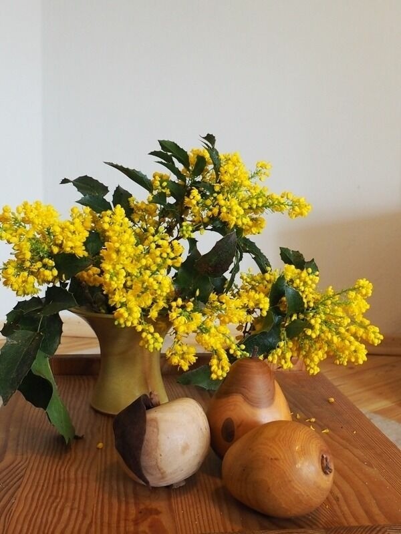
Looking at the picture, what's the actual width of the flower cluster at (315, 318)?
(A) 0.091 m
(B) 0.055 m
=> (A) 0.091 m
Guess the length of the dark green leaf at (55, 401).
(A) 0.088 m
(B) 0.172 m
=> (A) 0.088 m
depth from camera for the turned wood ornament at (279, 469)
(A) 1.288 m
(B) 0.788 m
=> (B) 0.788 m
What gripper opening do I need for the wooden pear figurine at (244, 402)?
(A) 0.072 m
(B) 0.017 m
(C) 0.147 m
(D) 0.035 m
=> (A) 0.072 m
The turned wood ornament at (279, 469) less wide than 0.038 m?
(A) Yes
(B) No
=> (B) No
